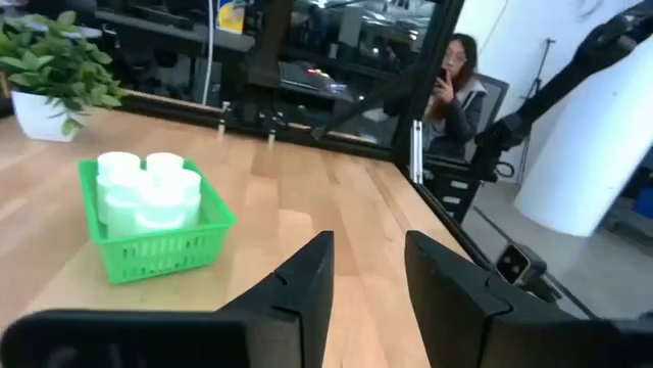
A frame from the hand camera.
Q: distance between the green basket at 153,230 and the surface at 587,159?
The 3D distance between the green basket at 153,230 and the surface at 587,159 comes to 2.79 m.
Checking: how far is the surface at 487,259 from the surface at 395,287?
Taking depth into account, the surface at 487,259 and the surface at 395,287 are 0.20 m apart.
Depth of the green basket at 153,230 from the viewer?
The picture puts the green basket at 153,230 at a depth of 0.28 m.
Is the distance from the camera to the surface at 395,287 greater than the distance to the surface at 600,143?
No.
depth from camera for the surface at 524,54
Seen from the camera, the surface at 524,54 lies at a depth of 2.55 m.
